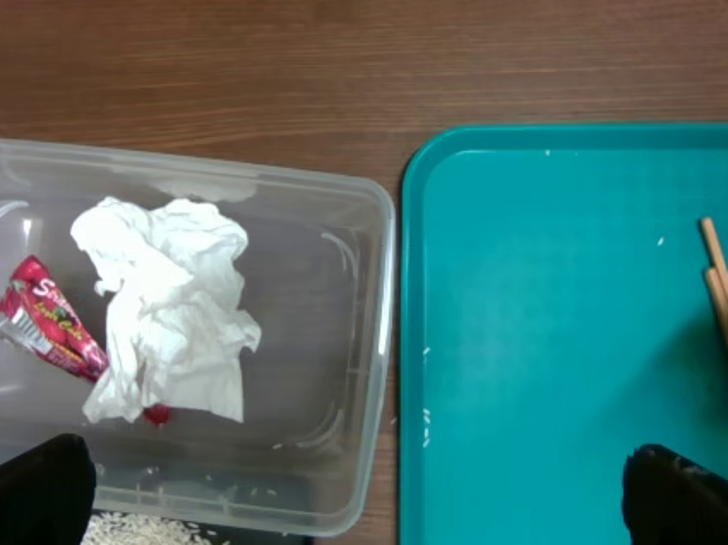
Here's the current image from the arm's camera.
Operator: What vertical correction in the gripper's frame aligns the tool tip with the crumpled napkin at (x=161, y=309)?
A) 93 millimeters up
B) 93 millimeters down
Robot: B) 93 millimeters down
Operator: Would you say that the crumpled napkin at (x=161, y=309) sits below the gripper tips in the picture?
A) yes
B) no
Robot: B) no
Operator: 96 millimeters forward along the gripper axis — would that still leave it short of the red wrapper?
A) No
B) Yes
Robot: B) Yes
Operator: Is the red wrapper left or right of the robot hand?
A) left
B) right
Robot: A) left
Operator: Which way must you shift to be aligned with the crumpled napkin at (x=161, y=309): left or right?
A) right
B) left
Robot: B) left
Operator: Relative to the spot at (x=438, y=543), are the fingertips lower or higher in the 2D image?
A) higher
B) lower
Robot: A) higher
